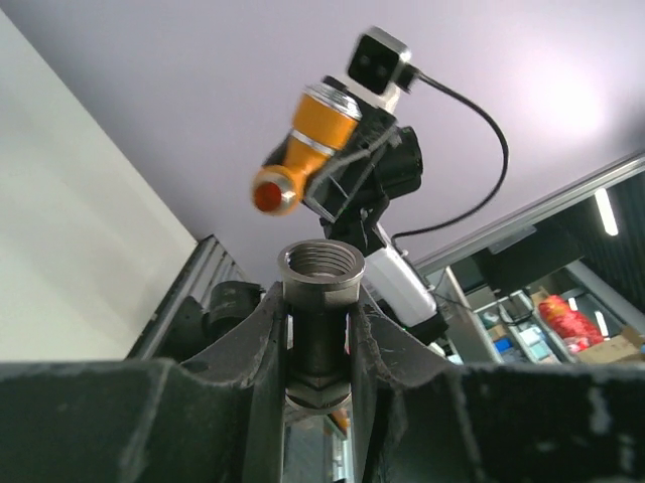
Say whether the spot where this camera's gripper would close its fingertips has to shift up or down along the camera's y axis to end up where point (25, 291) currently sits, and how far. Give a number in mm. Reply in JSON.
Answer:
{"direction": "down", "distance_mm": 35}

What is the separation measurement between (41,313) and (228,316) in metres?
0.204

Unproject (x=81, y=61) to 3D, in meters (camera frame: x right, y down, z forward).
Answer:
(-0.432, -0.319, 0.686)

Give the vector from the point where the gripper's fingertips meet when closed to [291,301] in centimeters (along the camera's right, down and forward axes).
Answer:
(-0.8, -0.1, -3.5)

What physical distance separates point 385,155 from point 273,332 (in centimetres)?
33.2

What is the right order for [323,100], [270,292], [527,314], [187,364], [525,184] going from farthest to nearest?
[527,314], [525,184], [323,100], [270,292], [187,364]

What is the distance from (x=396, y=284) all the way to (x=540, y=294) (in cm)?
455.3

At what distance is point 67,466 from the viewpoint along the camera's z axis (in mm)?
30

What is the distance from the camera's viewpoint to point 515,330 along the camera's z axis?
4088 mm

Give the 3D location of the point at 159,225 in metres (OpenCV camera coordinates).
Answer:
(-0.298, -0.029, 0.702)

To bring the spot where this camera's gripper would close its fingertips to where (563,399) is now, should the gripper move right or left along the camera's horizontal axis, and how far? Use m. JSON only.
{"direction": "right", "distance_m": 0.023}

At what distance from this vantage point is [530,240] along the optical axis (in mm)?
934

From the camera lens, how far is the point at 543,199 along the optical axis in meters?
0.819

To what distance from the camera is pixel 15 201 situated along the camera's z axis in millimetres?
461

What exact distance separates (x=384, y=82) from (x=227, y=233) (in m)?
0.596

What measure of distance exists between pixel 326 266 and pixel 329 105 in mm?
139

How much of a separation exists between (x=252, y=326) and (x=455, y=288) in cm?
97.9

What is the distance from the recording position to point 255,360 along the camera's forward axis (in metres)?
0.078

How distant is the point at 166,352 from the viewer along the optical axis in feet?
1.810

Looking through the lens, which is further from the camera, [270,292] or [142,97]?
[142,97]

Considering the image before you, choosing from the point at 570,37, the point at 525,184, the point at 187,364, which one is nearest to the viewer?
the point at 187,364

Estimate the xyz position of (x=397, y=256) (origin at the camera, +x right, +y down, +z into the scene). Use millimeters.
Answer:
(95, 18, 520)

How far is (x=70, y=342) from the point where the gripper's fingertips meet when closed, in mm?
417

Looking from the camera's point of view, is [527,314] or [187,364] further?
[527,314]

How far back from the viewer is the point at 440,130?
2.462 ft

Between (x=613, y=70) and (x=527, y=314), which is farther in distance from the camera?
(x=527, y=314)

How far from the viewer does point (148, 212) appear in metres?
0.689
